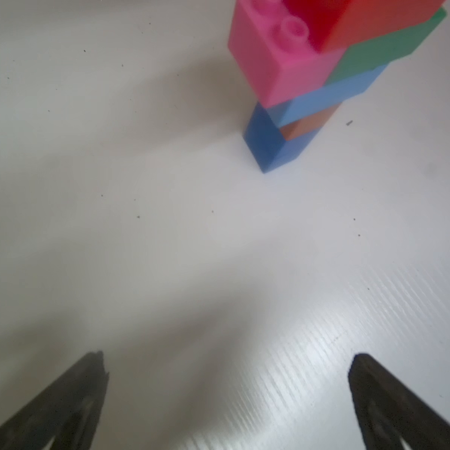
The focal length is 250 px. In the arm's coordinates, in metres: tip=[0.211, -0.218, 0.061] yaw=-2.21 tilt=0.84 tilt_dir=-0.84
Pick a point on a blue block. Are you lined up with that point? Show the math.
Blue block: pixel (335, 92)
Going straight down, the gripper lands at: (210, 351)
Gap right in the image ≈ 0.044 m
Gap up in the image ≈ 0.106 m
Image right, in the arm's axes = (cos(yaw), sin(yaw)) = (cos(-2.21), sin(-2.21)) = (-0.597, -0.803)
Image up, in the arm's axes = (-sin(yaw), cos(yaw)) = (0.803, -0.597)
Move = gap right · image right + gap up · image up = 0.044 · (-0.597, -0.803) + 0.106 · (0.803, -0.597) = (0.059, -0.099) m
Target = tip + move = (0.211, -0.218) + (0.059, -0.099) = (0.270, -0.317) m
Distance to move = √(0.059² + (-0.099)²) = 0.115 m
Lined up (within 0.02 m)? 0.115 ≥ 0.02, so no
